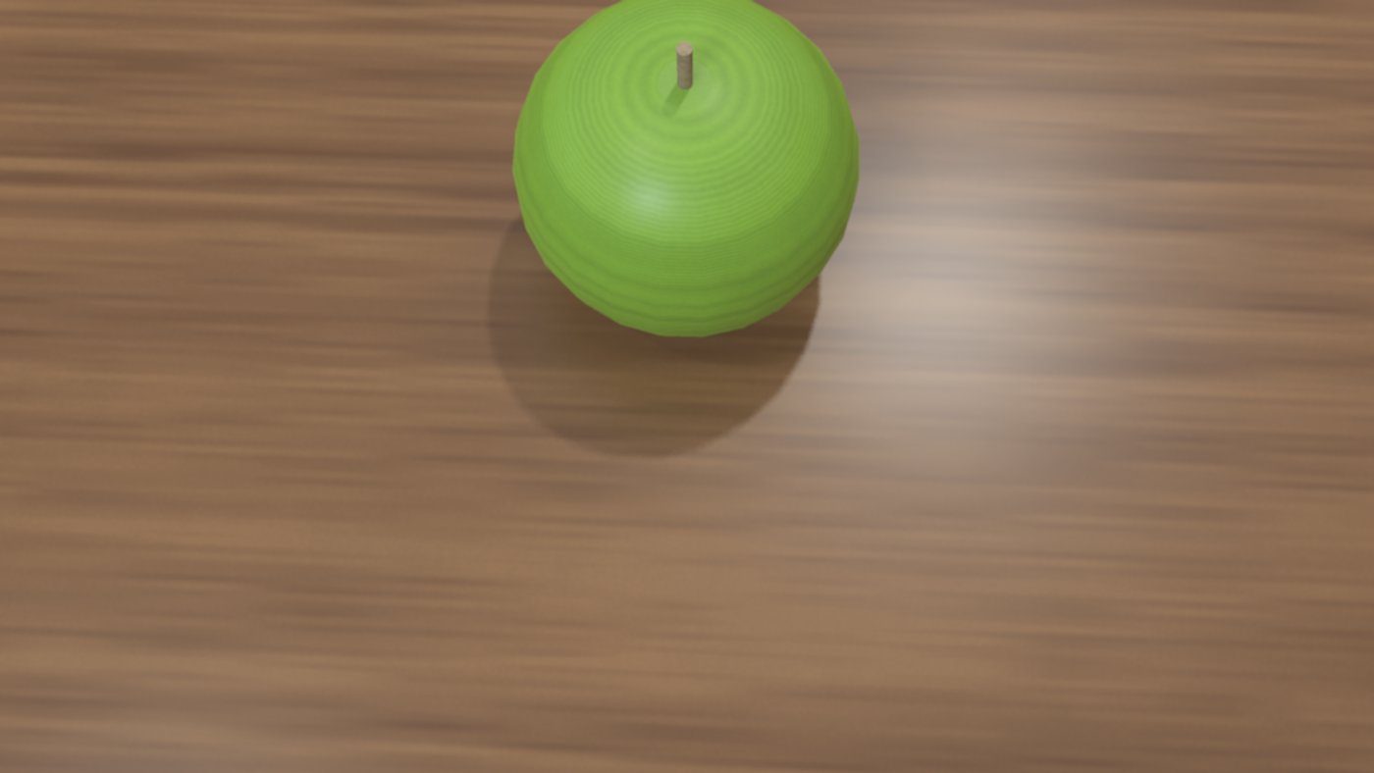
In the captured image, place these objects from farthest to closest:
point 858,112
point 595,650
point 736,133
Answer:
point 858,112
point 595,650
point 736,133

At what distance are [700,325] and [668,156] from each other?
33 millimetres

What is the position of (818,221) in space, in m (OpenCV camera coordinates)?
(0.022, -0.027, 0.249)

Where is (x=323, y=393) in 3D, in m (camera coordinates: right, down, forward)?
(-0.068, 0.001, 0.282)

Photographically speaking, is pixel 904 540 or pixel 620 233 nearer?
pixel 620 233

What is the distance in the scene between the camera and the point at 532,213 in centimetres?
25.5

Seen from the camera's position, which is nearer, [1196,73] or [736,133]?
[736,133]

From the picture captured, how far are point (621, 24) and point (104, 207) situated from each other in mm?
116

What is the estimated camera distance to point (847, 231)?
29.2 centimetres

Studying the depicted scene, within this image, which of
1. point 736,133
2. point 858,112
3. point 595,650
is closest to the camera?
point 736,133

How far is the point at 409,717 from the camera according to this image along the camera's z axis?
10.33 inches

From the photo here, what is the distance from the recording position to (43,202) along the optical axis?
29.5 cm

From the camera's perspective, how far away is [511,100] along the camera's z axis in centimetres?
30.2

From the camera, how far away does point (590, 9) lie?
1.013 feet

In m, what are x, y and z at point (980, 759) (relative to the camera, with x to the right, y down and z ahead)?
(0.050, 0.064, 0.259)

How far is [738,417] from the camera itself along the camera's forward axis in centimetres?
28.0

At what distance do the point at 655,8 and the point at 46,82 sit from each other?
0.135m

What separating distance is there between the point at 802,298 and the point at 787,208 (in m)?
0.046

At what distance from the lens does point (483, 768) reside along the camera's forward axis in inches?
10.22

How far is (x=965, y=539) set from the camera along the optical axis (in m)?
0.272

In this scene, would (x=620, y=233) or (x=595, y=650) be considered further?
(x=595, y=650)
